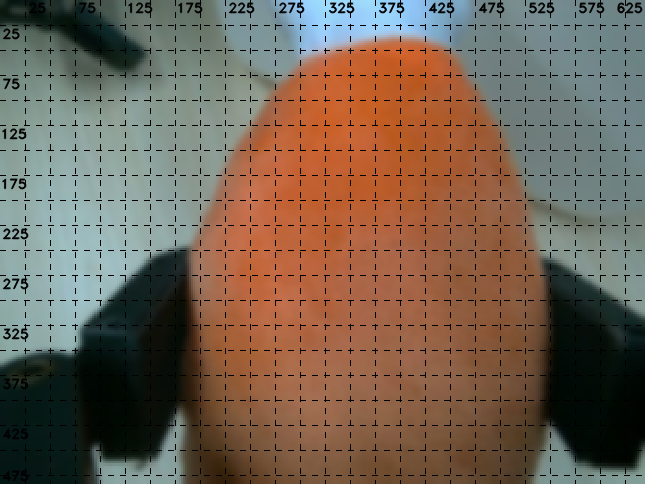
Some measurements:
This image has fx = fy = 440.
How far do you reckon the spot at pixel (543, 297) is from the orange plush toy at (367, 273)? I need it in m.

approx. 0.034 m

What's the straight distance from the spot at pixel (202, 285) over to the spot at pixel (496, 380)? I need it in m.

approx. 0.051 m

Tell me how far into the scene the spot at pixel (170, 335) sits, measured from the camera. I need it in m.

approx. 0.074 m

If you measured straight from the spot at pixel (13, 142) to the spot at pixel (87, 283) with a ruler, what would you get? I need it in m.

approx. 0.096 m

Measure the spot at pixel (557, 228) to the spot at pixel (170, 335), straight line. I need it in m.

approx. 0.228 m

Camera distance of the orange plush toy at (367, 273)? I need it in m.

approx. 0.068 m

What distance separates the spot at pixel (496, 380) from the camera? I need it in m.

approx. 0.070 m

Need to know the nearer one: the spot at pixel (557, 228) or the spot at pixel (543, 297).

the spot at pixel (543, 297)

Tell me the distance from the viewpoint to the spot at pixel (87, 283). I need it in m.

approx. 0.214 m

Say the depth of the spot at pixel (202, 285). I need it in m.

approx. 0.077 m

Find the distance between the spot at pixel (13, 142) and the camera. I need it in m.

approx. 0.235 m

